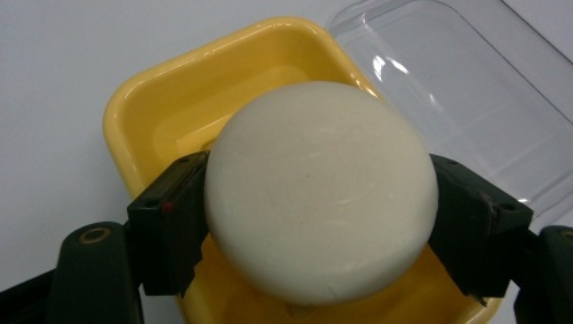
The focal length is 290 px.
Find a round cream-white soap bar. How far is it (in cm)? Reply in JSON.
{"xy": [320, 186], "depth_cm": 7.2}
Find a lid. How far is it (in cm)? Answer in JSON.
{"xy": [454, 58], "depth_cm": 15.9}
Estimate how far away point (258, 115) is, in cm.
8.1
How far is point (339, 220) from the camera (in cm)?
6.9
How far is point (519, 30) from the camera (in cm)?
16.8
